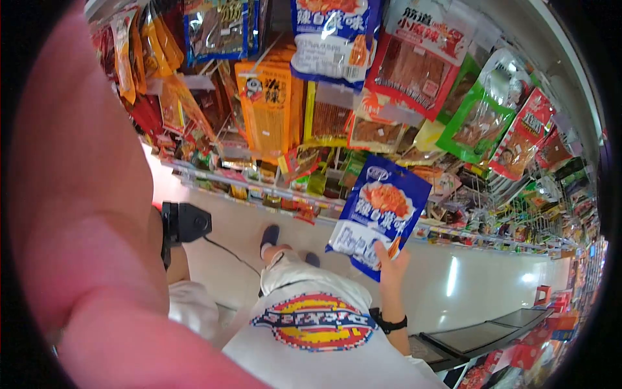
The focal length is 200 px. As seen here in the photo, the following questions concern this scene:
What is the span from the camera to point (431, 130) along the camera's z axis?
1.300ft

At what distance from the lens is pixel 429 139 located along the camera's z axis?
0.43 m

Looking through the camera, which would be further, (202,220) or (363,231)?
(363,231)

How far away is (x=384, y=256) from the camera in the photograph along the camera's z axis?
1.260 feet

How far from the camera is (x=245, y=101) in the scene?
1.556 feet

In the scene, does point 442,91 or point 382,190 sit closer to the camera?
point 442,91

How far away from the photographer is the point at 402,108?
0.32 metres

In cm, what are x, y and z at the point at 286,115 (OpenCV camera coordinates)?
(-6.2, -19.9, 49.5)

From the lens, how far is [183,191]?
4.861ft

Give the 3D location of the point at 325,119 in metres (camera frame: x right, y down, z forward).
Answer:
(0.052, -0.232, 0.615)

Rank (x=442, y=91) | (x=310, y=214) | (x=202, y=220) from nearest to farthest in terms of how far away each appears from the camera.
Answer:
(x=202, y=220)
(x=442, y=91)
(x=310, y=214)

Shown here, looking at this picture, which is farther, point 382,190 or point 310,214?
point 310,214

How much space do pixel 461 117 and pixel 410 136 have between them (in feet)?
0.98

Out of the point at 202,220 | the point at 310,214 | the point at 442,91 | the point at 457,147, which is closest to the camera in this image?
the point at 202,220

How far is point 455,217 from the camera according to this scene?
100.2 centimetres

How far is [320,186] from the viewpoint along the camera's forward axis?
1016 mm

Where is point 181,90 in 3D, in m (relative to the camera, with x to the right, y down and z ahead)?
(-0.398, -0.313, 0.463)

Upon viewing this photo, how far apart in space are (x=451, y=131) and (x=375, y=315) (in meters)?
0.45

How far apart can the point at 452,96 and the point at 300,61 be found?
303 millimetres

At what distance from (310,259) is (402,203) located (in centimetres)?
111.9

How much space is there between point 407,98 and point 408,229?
275 mm

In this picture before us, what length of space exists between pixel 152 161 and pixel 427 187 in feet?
6.22

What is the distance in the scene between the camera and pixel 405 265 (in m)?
0.39
